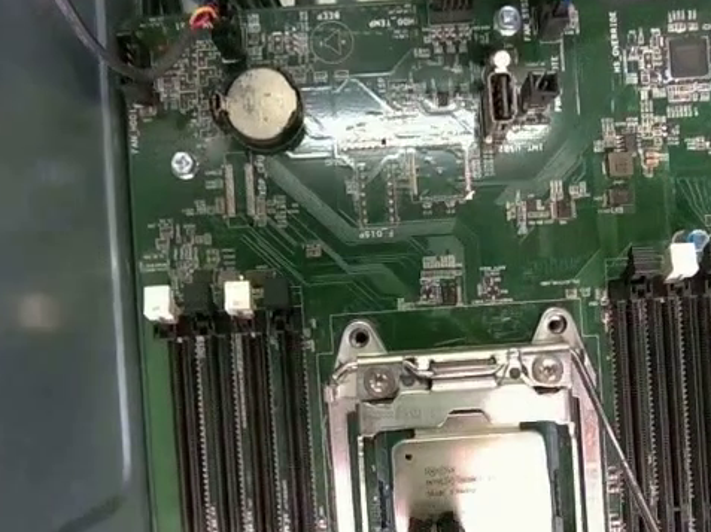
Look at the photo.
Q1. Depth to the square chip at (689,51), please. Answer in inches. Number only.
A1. 6.6

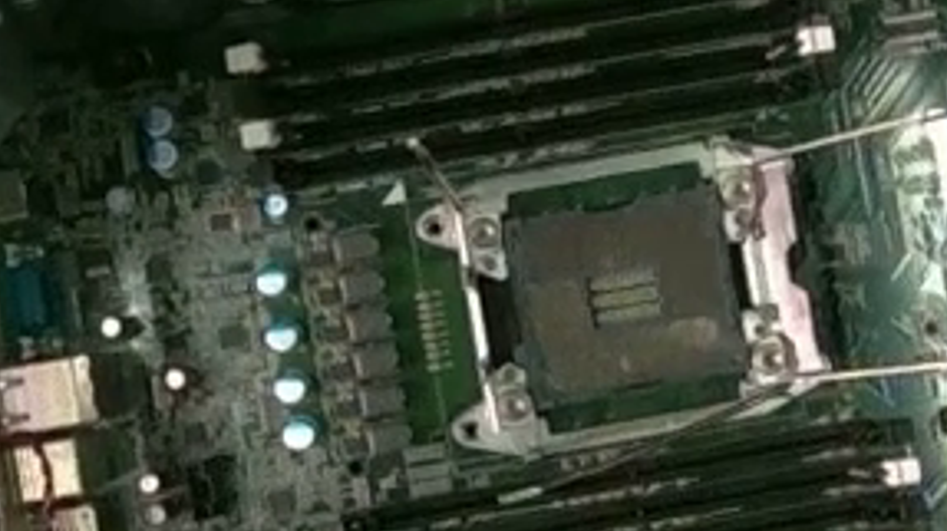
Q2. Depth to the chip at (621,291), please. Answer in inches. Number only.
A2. 13.8

